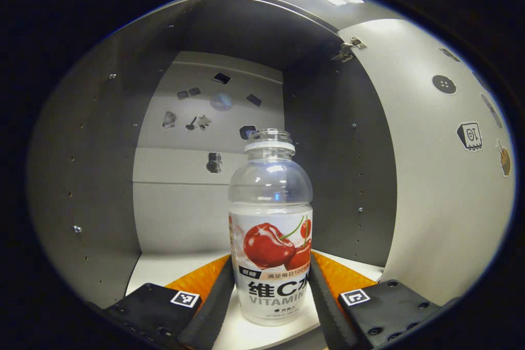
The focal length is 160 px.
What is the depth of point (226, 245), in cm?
32.9
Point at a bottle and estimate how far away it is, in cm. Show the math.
Position in the image: (271, 193)
Endpoints: (229, 227), (311, 227)
Size in pixels = 311 − 229 = 82 px
Actual size ≈ 5.6 cm
Distance from the camera = focal length × actual size ÷ size in pixels = 160 × 5.6 ÷ 82 = 10.9 cm
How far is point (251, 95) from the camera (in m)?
0.394
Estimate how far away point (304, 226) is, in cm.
10.3
